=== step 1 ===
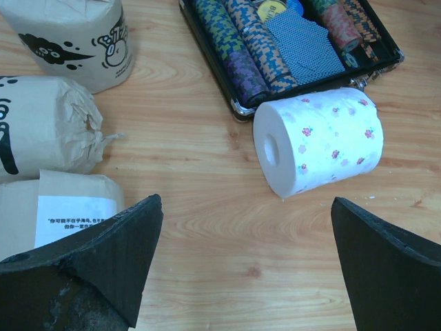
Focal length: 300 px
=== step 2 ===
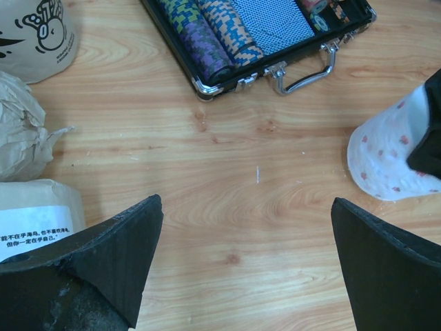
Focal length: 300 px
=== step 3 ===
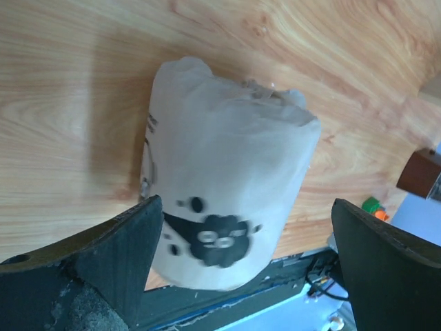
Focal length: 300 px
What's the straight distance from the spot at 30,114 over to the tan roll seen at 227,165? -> 11.8 centimeters
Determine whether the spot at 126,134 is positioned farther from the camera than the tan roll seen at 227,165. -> Yep
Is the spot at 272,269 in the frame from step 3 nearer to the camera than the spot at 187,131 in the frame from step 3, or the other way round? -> The spot at 187,131 in the frame from step 3
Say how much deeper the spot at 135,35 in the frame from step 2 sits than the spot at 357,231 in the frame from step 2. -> 27.4 centimeters
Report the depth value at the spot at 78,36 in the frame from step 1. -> 30.1 centimeters
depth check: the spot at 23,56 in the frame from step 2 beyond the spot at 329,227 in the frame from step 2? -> Nope
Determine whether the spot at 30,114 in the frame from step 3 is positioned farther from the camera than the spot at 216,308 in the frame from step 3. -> Nope
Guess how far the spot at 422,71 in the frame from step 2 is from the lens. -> 45.7 centimeters
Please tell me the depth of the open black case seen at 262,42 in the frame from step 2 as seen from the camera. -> 38.4 centimeters
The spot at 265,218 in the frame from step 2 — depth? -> 35.3 centimeters
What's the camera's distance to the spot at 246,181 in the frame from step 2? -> 36.1 centimeters
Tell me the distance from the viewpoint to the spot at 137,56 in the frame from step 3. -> 19.5 centimeters
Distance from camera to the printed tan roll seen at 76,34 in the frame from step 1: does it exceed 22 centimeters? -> Yep
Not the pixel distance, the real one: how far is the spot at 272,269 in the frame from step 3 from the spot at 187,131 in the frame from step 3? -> 37.8 centimeters
